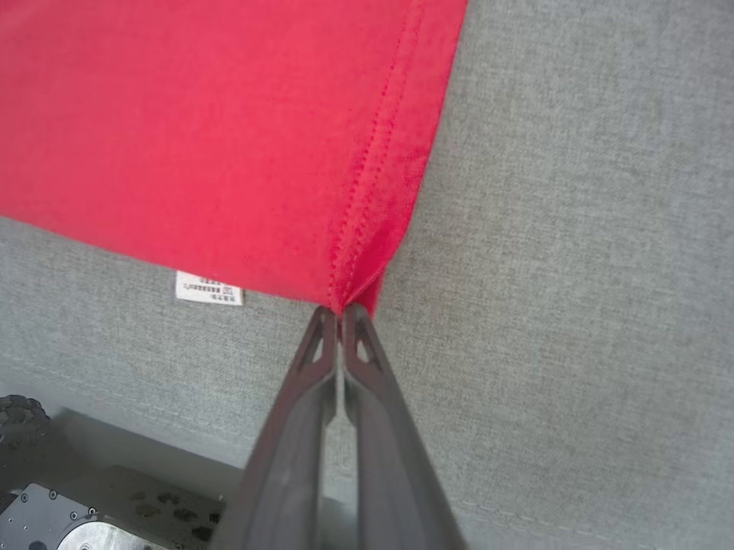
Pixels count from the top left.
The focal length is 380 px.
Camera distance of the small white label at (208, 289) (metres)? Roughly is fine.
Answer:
0.12 metres or so.
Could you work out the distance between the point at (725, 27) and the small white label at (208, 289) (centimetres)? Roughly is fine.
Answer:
Just about 18 centimetres.
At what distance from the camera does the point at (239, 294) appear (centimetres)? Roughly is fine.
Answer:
12 centimetres.
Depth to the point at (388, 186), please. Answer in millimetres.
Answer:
Somewhere near 109 millimetres.
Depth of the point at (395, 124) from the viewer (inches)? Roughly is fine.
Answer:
The depth is 4 inches.
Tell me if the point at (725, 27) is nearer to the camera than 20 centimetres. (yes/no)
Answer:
Yes
